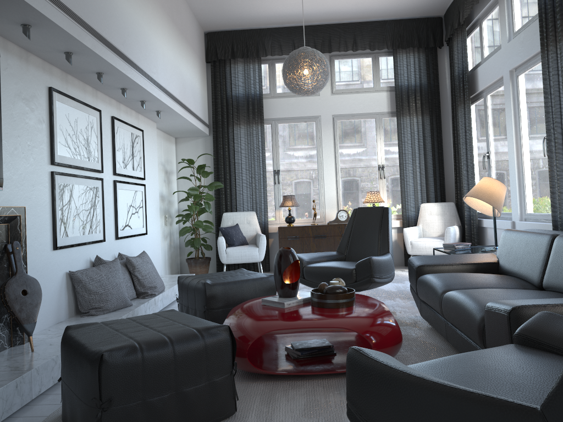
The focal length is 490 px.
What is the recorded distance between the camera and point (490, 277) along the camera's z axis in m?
2.97

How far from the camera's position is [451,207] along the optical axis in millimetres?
6117

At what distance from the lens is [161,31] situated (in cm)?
462

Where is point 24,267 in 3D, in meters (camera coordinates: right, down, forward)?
(-1.45, 0.43, 2.75)

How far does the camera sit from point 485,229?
562cm

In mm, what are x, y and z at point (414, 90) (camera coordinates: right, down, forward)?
(1779, -1350, 6502)

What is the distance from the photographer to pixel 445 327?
9.02 ft

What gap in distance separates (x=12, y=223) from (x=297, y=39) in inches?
187

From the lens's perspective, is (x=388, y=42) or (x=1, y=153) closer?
(x=1, y=153)

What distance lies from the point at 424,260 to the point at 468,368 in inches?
86.9

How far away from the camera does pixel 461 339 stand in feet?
8.10

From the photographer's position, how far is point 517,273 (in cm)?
303

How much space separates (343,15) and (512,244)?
4.15 m

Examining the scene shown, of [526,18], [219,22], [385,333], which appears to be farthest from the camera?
[219,22]

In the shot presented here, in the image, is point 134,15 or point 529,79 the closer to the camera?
point 134,15

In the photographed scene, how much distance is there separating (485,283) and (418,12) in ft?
15.0

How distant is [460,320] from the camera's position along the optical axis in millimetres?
2393

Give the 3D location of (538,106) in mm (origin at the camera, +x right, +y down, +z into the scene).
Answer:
(2292, -755, 4344)

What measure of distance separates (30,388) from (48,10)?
187 centimetres

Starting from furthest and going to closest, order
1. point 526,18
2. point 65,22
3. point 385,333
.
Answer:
point 526,18, point 65,22, point 385,333

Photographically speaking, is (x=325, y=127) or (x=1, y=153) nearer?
(x=1, y=153)

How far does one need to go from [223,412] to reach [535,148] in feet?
12.4

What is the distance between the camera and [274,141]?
668cm
